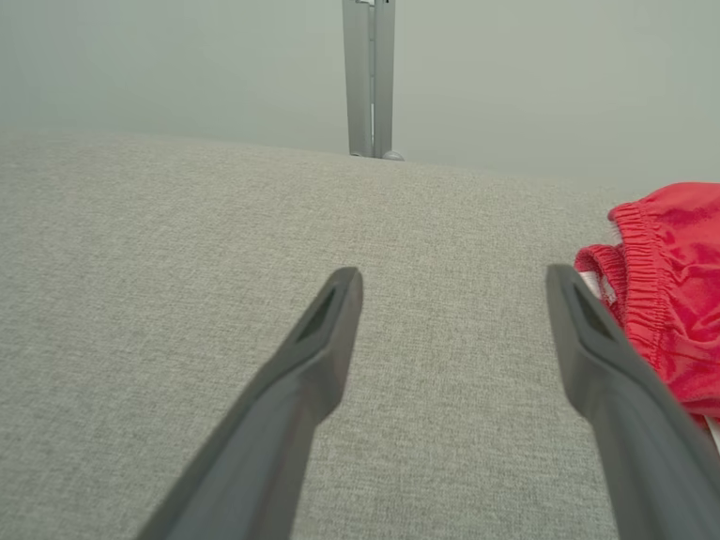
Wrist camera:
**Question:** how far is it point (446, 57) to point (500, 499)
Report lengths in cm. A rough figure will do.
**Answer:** 52

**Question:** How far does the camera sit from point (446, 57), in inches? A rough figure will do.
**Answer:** 22

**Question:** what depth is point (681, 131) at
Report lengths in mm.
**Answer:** 545

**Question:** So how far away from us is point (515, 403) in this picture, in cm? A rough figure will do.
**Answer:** 21

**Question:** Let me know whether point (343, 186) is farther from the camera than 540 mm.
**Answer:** no

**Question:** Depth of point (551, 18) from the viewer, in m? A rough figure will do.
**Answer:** 0.50

